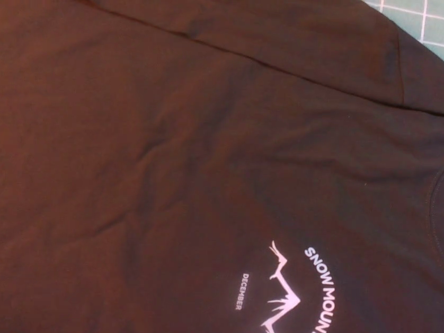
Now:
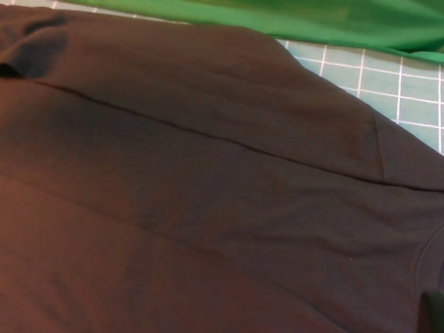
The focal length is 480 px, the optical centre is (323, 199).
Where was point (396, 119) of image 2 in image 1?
[421, 38]
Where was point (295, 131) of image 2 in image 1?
[313, 48]
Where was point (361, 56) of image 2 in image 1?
out of view
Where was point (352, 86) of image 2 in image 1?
[376, 1]
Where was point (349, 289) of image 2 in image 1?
[363, 214]
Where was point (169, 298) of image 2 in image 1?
[182, 215]
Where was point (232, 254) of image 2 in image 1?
[245, 174]
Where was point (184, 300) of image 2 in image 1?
[196, 217]
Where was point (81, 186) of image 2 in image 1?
[90, 98]
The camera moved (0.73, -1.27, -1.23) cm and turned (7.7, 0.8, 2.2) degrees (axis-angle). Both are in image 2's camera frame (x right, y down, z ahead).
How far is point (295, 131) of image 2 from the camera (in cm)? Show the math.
Same point in image 1: (313, 48)
Lens distortion: small
Without the rotation = (313, 48) rotated by (-7.7, -0.8, -2.2) degrees = (302, 117)
Parallax in y = 117 − 131 = -14 px
Pixels from centre = 117 − 199 = -82 px
Depth = (focal length × move down − pixels from centre × move ahead) ÷ parallax = (480 × (-1.27) − (-82) × (-1.23)) ÷ (-14) = (-609.6 − 100.86) ÷ (-14) = -710.46 ÷ (-14) = 50.7 cm
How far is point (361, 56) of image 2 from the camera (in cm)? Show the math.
Same point in image 1: out of view, so can't triangulate
Estimated depth ≈ 60.6 cm
